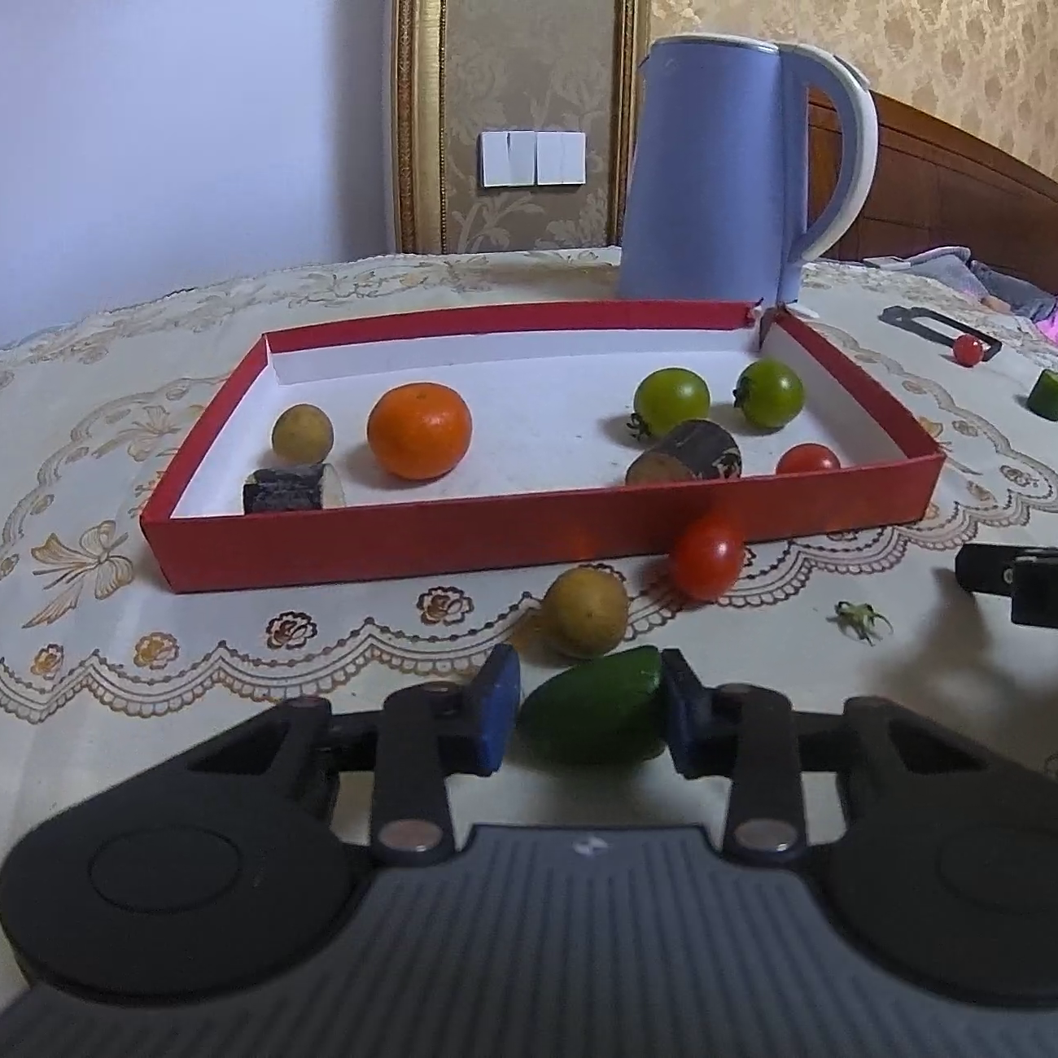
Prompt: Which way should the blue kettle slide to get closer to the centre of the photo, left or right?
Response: Left

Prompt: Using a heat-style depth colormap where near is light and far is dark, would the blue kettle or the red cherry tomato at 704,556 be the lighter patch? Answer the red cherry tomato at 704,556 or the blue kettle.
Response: The red cherry tomato

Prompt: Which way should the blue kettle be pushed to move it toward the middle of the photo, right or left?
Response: Left

